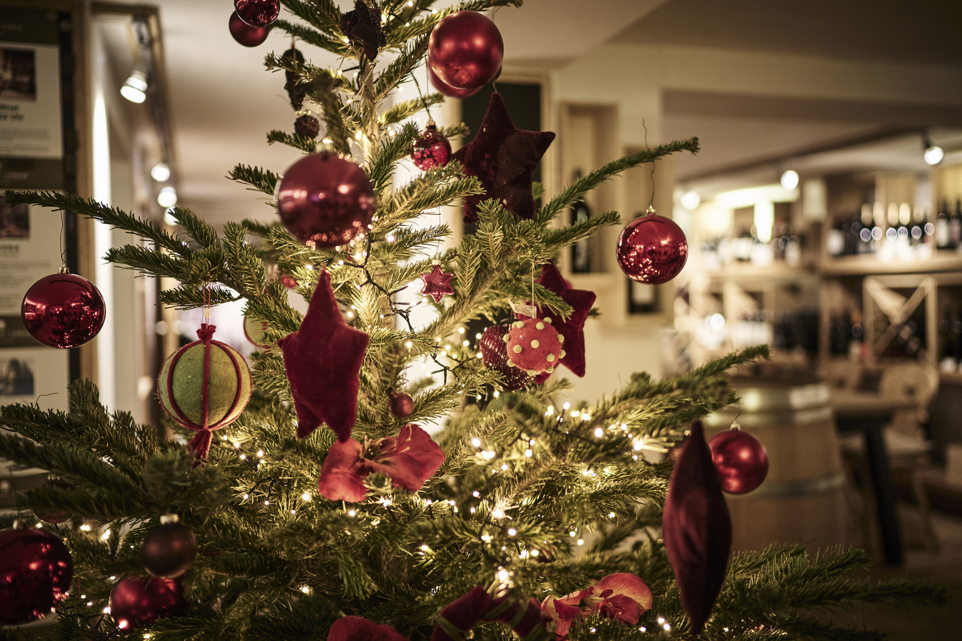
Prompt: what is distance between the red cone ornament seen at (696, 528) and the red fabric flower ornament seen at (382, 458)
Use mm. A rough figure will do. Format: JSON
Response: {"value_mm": 277}

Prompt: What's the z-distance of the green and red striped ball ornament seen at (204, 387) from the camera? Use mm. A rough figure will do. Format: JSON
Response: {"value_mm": 796}

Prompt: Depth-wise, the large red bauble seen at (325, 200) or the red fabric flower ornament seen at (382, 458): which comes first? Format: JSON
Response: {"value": "large red bauble"}

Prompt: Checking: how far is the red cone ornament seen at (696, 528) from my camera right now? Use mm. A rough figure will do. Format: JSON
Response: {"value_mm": 673}

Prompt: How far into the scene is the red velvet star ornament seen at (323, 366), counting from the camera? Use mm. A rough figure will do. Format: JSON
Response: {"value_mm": 702}

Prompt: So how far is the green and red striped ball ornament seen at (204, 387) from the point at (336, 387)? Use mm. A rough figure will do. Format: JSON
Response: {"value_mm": 169}

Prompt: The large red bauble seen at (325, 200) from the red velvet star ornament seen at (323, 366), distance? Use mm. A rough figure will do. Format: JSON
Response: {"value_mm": 137}

